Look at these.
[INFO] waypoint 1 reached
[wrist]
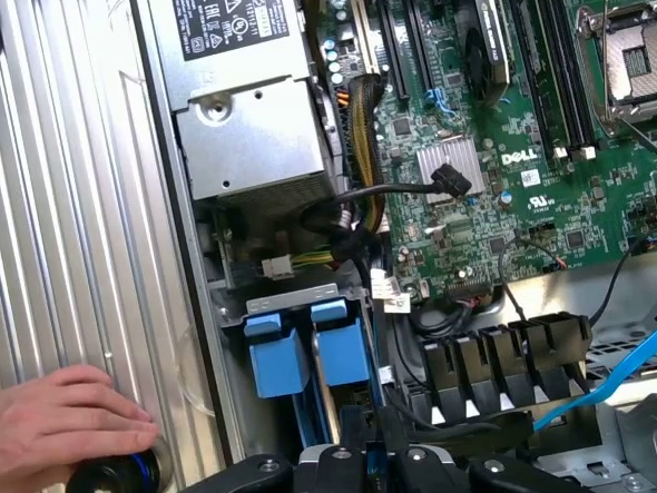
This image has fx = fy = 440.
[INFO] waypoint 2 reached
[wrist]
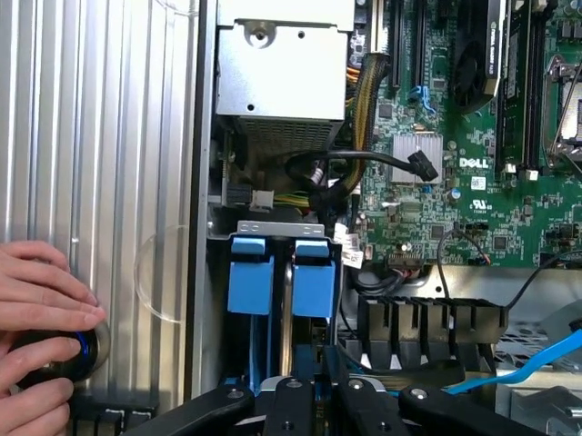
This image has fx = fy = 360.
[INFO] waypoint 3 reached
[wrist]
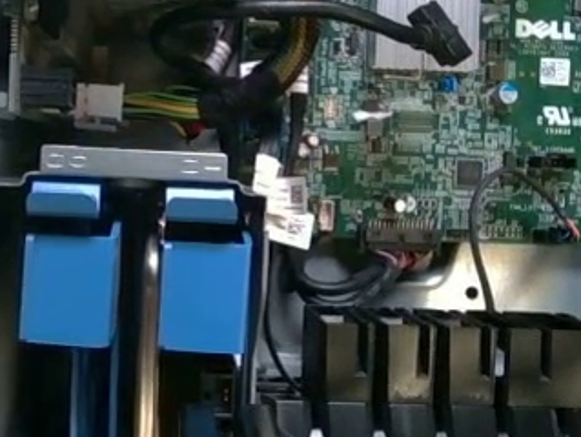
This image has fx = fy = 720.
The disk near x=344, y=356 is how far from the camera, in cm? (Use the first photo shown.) Somewhere near 20.7 cm.
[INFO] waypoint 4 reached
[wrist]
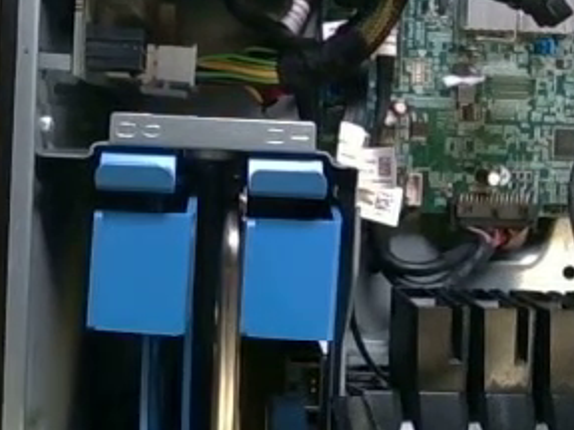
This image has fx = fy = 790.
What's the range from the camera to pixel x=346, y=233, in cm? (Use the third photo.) About 32.0 cm from the camera.
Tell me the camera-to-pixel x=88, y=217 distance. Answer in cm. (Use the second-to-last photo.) About 16.4 cm.
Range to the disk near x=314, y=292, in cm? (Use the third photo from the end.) Close to 18.4 cm.
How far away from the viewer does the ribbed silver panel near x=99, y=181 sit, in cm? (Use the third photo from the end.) Looks like 34.4 cm.
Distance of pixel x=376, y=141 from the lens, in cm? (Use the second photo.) Pixel x=376, y=141 sits about 32.2 cm away.
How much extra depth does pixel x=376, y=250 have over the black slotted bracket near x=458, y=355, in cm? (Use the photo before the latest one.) 6.7 cm behind.
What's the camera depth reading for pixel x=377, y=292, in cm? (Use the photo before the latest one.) Looks like 31.4 cm.
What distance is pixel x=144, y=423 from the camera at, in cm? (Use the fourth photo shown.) 20.1 cm from the camera.
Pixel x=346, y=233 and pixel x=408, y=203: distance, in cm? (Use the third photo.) 3.0 cm
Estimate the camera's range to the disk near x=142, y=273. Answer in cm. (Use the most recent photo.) I'd estimate 17.1 cm.
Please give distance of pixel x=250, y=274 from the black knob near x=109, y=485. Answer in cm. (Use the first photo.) Roughly 22.6 cm in a straight line.
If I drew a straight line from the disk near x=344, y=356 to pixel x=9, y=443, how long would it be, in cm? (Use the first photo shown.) It comes to 27.0 cm.
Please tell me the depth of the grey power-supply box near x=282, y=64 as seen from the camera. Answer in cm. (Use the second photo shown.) Estimated at 17.4 cm.
